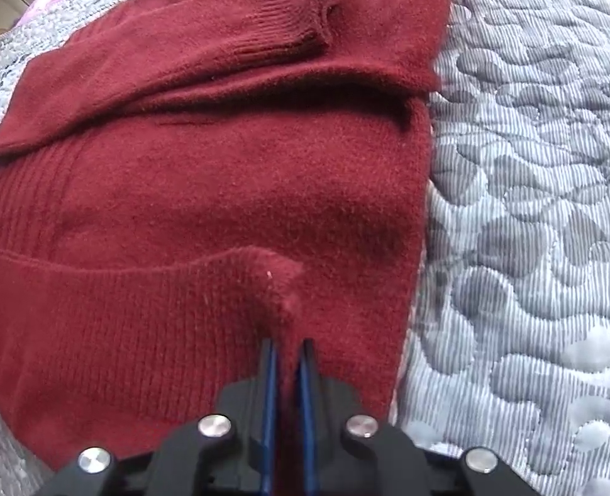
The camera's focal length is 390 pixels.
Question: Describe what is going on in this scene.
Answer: A dark red knitted garment lies partly folded on a grey quilted cover. At the bottom of the picture, a black gripper with two fingers is at the edge of a ribbed part of the knit.

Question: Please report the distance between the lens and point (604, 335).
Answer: The depth is 10.1 cm.

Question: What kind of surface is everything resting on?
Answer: It is resting on a grey quilted cover with thin stripes and a stitched, curving pattern.

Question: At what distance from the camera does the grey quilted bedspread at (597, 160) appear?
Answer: Estimated at 12.4 cm.

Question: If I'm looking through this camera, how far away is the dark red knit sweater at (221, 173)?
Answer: Approximately 20.0 cm.

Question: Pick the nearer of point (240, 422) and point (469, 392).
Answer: point (240, 422)

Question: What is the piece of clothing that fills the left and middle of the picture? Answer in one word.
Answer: Sweater

